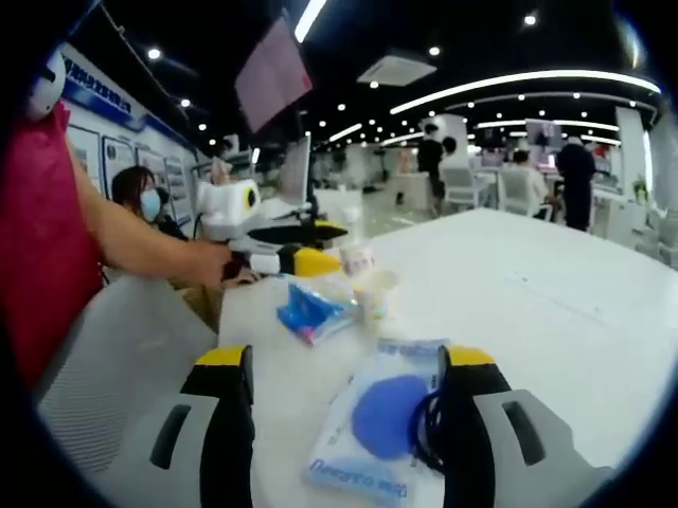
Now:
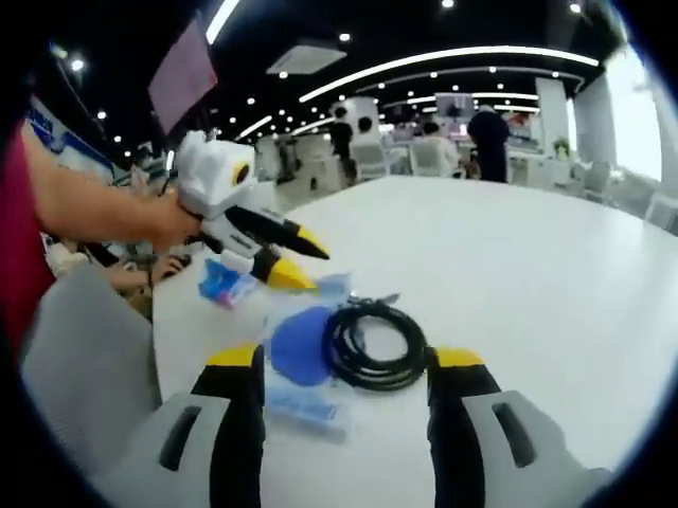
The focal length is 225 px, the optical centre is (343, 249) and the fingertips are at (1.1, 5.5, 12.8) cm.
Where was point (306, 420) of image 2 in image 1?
[379, 498]
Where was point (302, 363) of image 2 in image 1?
[385, 436]
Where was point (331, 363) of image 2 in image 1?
[415, 441]
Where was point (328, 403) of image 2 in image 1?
[402, 481]
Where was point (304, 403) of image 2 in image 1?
[380, 479]
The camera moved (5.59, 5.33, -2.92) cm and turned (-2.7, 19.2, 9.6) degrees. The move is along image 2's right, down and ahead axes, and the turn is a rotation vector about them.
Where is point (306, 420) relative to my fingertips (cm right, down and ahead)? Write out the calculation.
Same point in image 1: (379, 498)
Lens distortion: too large to triangulate
Depth by eye: about 13.8 cm
Right of the camera: about -2.9 cm
Down from the camera: about 13.5 cm
From the fingertips = (right, down, depth) - fingertips = (-2.9, 13.5, 13.8) - (1.1, 5.5, 12.8) = (-4.0, 8.0, 1.0) cm
Between the fingers? no
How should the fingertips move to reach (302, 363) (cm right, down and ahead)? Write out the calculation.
Same point in image 1: (385, 436)
Lens distortion: too large to triangulate
Depth by eye: about 20.6 cm
Right of the camera: about -4.2 cm
Down from the camera: about 11.6 cm
From the fingertips = (right, down, depth) - fingertips = (-4.2, 11.6, 20.6) - (1.1, 5.5, 12.8) = (-5.3, 6.1, 7.8) cm
Between the fingers? no
